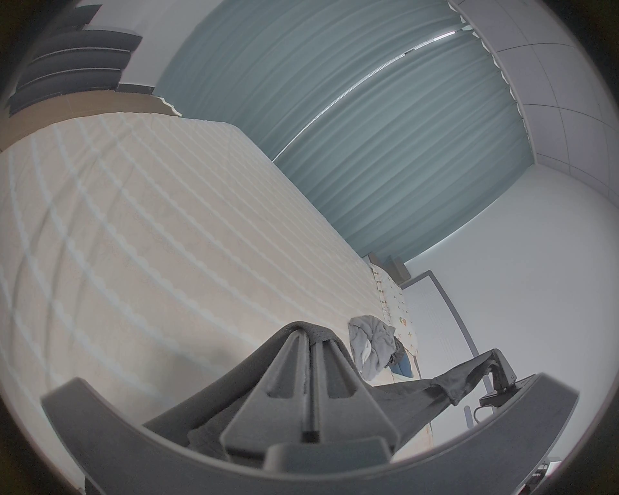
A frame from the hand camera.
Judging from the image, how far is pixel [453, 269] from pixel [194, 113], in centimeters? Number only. 279.9
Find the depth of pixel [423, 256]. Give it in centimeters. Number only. 159.6
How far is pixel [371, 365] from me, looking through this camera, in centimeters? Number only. 47.2
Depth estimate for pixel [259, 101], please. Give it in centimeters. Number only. 106.8
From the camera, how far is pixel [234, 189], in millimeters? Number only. 533
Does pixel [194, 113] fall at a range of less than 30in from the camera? no
